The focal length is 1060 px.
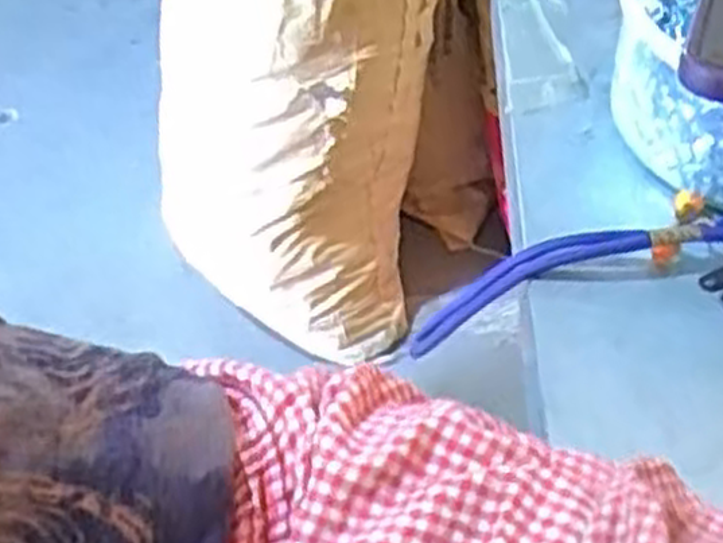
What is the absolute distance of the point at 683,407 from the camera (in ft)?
1.21

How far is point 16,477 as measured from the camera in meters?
0.23

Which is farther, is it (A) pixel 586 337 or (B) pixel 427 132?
(B) pixel 427 132

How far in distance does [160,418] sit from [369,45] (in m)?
1.03

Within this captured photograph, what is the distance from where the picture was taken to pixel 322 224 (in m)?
1.35

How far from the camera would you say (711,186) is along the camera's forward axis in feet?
1.41

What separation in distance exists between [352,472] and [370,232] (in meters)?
1.13

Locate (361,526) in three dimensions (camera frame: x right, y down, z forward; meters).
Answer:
(0.000, 0.063, 0.266)

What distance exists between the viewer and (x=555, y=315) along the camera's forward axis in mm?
398

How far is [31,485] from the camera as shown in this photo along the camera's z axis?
0.23m

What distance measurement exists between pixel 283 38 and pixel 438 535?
1.01 m

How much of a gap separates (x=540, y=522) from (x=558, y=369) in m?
0.13

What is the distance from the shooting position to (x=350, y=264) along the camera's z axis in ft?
4.61

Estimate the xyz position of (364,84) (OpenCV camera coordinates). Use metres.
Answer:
(0.004, -0.225, 1.268)

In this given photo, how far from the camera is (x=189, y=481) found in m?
0.26

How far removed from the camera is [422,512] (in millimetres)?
261

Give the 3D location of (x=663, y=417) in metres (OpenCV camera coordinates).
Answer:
(0.106, 0.051, 0.367)

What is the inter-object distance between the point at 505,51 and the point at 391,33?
2.491 ft
